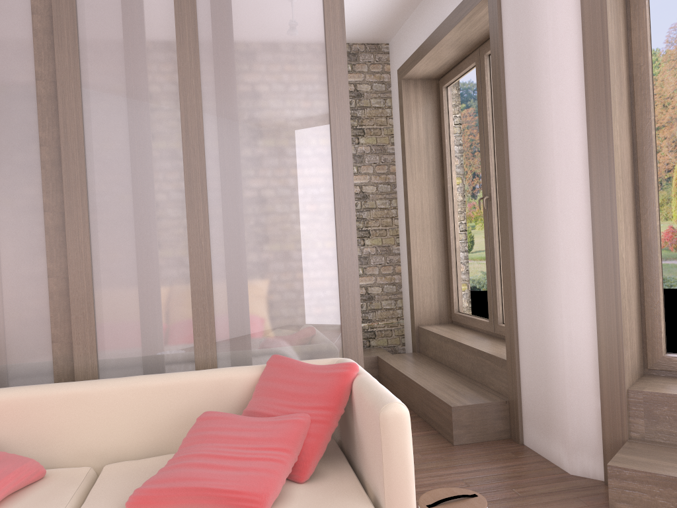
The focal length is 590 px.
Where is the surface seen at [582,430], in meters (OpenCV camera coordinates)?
(1.26, 0.91, 3.01)

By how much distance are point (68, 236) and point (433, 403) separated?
8.16 feet

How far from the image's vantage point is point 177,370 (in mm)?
2758

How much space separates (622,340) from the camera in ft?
9.33

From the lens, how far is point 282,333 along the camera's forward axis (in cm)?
280

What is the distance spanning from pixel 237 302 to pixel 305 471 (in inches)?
37.9

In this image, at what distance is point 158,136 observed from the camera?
274cm

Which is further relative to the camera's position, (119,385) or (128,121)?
(128,121)

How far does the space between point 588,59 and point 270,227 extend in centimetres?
177

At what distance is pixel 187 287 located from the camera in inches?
109

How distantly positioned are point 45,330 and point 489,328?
10.6 ft

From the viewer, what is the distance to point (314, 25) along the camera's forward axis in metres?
2.83

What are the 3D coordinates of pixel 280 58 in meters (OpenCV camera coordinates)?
(-0.28, -0.93, 2.80)

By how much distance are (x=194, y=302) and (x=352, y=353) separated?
791mm

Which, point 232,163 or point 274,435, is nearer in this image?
point 274,435

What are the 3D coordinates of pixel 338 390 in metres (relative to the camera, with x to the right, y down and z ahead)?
(0.00, 0.52, 2.21)

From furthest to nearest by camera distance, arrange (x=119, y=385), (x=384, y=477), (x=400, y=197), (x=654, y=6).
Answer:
(x=400, y=197) → (x=654, y=6) → (x=119, y=385) → (x=384, y=477)

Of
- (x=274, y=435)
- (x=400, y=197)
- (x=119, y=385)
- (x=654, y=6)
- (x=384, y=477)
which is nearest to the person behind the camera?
(x=384, y=477)

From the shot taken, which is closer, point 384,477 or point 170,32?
point 384,477

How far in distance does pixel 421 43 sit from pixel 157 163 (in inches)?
117

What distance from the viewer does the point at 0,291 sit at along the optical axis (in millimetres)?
2655

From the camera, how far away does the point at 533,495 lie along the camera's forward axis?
284 centimetres

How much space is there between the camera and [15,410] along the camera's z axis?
2344 millimetres
